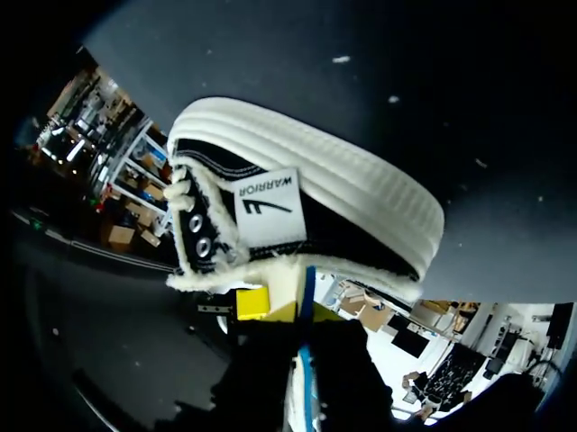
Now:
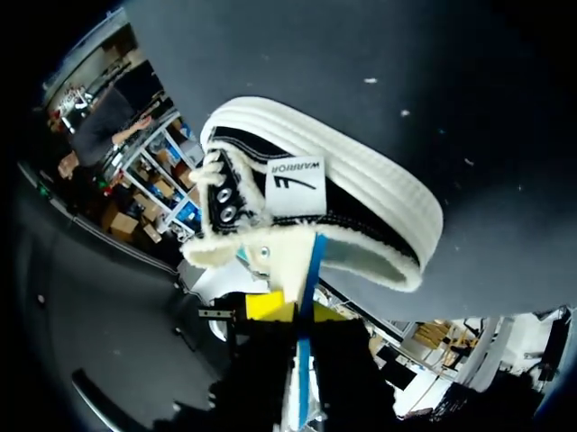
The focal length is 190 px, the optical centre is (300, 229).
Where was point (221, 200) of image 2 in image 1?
[194, 229]
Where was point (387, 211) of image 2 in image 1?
[376, 224]
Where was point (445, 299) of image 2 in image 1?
[449, 284]
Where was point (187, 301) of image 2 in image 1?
[196, 298]
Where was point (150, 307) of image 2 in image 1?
[161, 311]
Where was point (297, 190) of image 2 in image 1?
[270, 215]
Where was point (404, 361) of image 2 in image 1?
[415, 328]
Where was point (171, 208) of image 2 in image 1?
[165, 209]
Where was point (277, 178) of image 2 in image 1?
[246, 203]
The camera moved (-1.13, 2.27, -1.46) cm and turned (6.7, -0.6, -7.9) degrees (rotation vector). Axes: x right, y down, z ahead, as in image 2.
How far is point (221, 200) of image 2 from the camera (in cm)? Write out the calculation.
Same point in image 1: (194, 229)
Lens distortion: too large to triangulate
Estimated depth ≈ 12.1 cm
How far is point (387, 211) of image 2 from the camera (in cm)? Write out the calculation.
Same point in image 1: (376, 224)
Lens distortion: too large to triangulate
Estimated depth ≈ 9.4 cm
